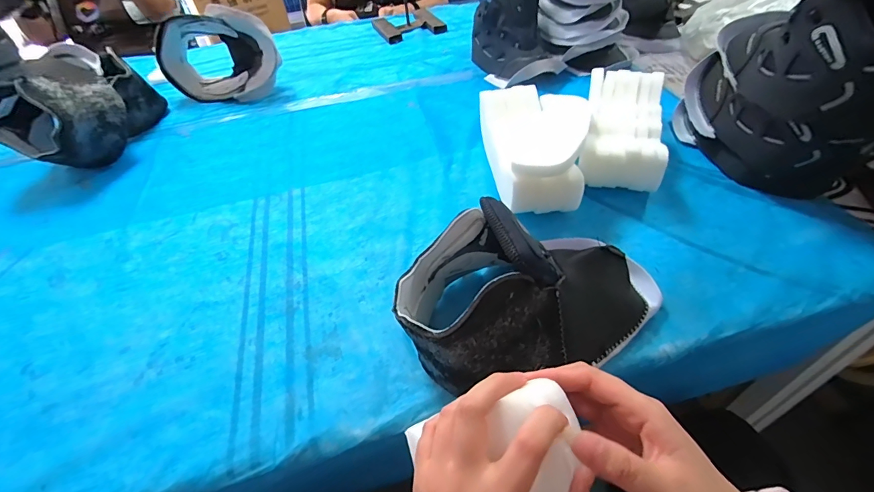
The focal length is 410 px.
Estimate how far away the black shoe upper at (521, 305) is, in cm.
41.4
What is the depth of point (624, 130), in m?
0.602
